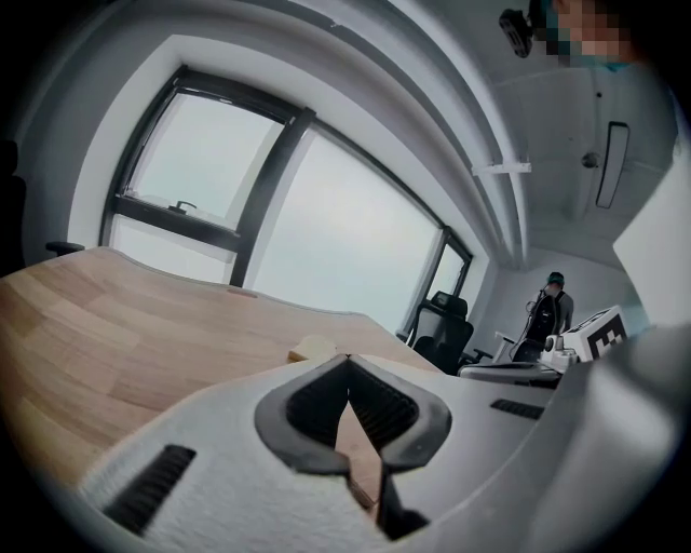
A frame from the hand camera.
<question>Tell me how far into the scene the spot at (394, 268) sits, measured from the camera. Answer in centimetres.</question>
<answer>145.9 centimetres</answer>
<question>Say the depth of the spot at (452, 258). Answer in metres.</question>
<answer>1.903 metres</answer>
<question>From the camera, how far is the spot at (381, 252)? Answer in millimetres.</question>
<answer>1338 millimetres</answer>
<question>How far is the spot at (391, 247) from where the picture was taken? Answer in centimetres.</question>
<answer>137.9 centimetres</answer>
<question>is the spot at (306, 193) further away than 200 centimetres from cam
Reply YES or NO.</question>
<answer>NO</answer>
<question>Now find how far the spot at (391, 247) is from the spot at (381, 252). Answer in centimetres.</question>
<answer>11.4 centimetres</answer>
